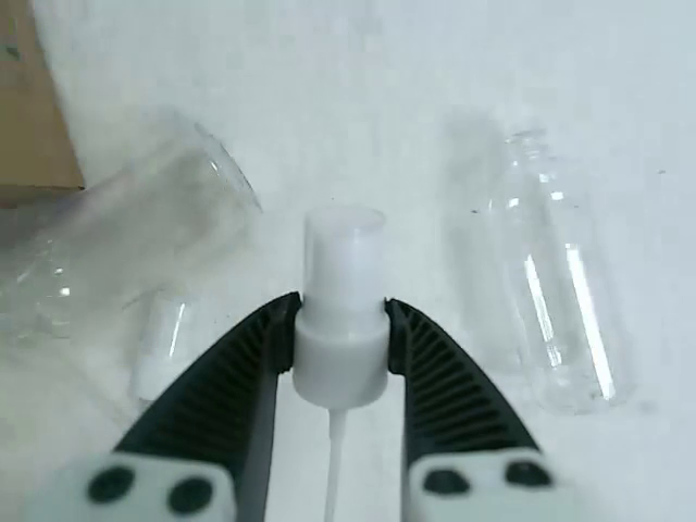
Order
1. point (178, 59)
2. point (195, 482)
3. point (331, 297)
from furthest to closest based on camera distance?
point (178, 59)
point (331, 297)
point (195, 482)

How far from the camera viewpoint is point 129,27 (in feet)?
0.607

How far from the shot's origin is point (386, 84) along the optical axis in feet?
0.628

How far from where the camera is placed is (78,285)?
198 millimetres

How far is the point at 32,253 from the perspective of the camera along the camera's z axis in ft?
0.645

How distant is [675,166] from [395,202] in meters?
0.115

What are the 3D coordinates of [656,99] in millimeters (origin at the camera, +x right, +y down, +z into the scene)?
(119, -64, 196)

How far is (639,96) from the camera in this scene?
19.5cm

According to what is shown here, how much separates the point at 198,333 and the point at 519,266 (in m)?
0.136

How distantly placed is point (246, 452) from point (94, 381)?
152mm

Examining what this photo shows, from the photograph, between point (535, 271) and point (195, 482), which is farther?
point (535, 271)

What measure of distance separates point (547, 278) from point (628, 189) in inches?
1.89

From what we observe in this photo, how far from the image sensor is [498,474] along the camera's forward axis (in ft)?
0.245

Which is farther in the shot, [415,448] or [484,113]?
[484,113]

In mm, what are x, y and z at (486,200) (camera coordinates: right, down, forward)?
(53, -25, 199)

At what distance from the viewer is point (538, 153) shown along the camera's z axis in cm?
19.7

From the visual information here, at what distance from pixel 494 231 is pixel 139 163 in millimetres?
144

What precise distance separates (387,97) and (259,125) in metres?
0.051

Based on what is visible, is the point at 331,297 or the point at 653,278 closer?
the point at 331,297

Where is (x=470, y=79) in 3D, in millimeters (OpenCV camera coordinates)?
(44, -71, 192)

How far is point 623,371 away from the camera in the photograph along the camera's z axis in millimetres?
212

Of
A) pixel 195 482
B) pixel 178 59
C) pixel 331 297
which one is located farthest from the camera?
pixel 178 59

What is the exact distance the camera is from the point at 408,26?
189 millimetres
